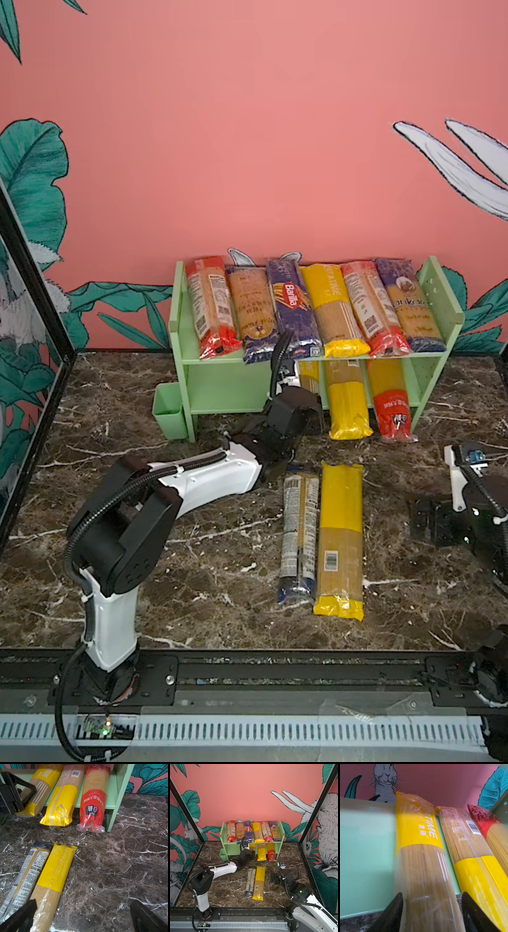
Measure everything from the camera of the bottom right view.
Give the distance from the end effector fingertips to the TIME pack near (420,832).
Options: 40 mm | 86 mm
86 mm
